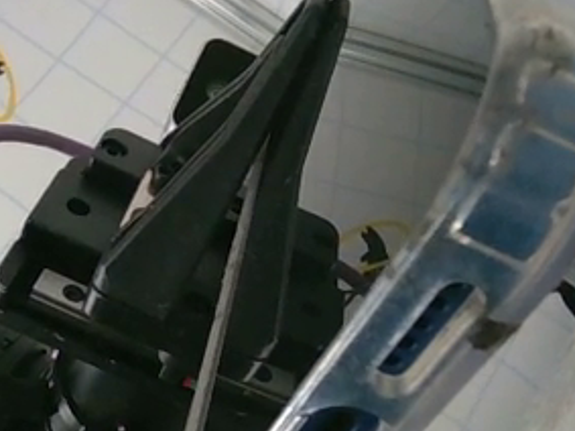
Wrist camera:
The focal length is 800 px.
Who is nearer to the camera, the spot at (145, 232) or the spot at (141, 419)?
The spot at (145, 232)
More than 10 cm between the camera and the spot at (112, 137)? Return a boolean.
True
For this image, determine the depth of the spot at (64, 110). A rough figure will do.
86 cm
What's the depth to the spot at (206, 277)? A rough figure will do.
19 cm
